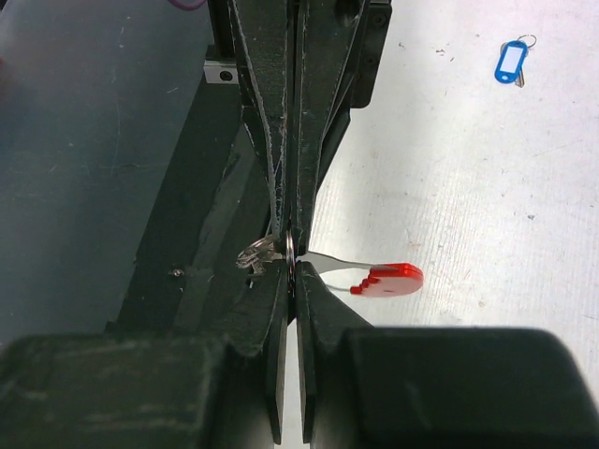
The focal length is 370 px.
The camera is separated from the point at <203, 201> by 40 cm.
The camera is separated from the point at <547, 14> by 38 cm.
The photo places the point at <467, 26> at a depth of 40 cm.
